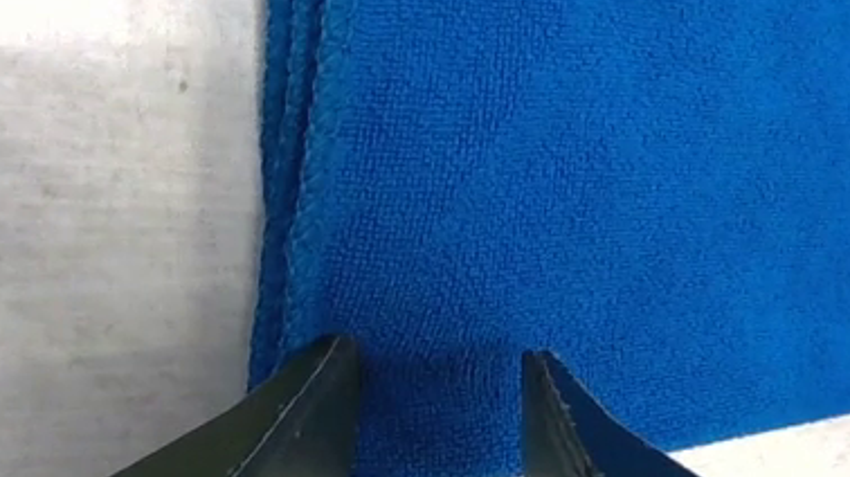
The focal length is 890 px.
the blue towel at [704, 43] fingertip range: 0.093 m
